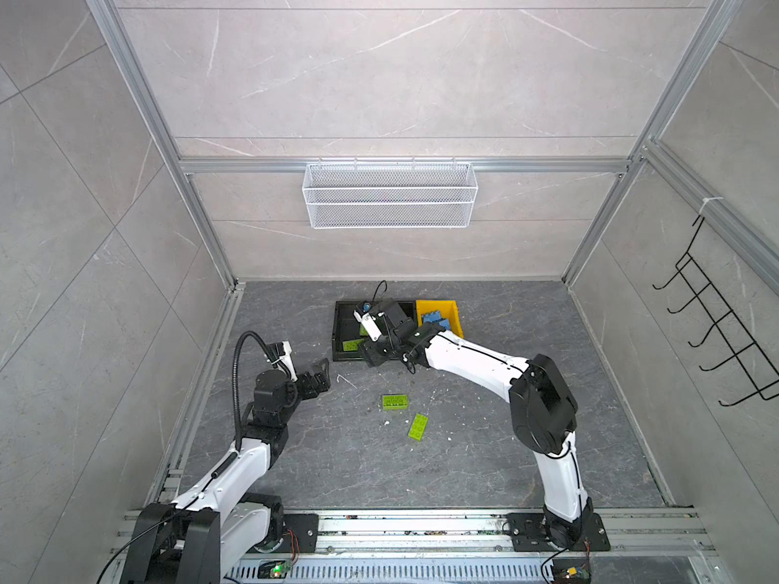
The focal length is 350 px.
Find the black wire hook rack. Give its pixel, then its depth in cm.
(687, 266), 78.6 cm
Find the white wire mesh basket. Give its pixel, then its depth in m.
(343, 203), 1.013 m
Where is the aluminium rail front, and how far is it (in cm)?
(414, 547), 74.0 cm
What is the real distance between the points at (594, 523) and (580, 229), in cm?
81.2
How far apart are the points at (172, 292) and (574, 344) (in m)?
1.160
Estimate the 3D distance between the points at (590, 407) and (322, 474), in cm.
71.5
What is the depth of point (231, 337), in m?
1.091
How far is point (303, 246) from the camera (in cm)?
115.2
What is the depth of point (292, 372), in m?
0.764
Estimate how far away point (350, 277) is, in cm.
125.7
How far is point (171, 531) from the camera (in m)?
0.446
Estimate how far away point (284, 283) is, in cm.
122.7
